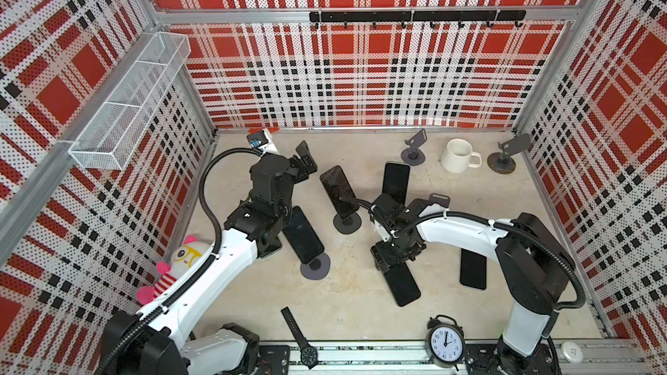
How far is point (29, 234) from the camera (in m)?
0.574
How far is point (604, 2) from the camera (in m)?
0.858
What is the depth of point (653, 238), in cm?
72.4
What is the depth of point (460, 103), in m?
1.210
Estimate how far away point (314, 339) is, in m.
0.773
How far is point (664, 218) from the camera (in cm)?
70.1
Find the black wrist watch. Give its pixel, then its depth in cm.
(309, 354), 75.6 cm
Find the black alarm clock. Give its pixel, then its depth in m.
(444, 341), 0.753 m
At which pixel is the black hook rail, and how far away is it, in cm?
(488, 16), 89.7 cm
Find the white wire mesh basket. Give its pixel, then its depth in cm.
(108, 141), 69.4 cm
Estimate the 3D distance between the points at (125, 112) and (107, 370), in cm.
55.3
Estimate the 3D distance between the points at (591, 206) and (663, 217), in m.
0.206
